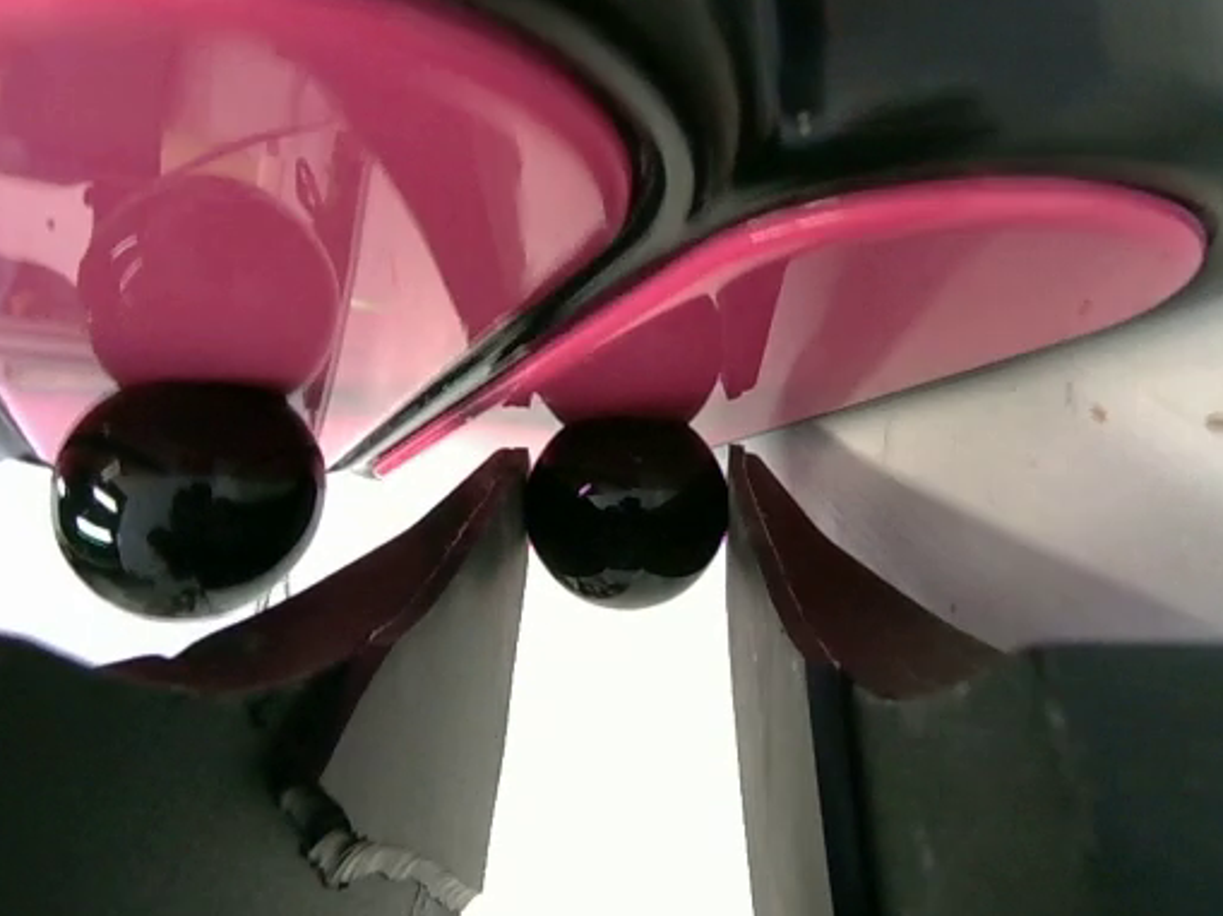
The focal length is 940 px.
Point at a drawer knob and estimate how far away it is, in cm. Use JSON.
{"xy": [625, 510], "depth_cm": 13.0}
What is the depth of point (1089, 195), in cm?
6.9
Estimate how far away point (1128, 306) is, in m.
0.092
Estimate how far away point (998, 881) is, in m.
0.039
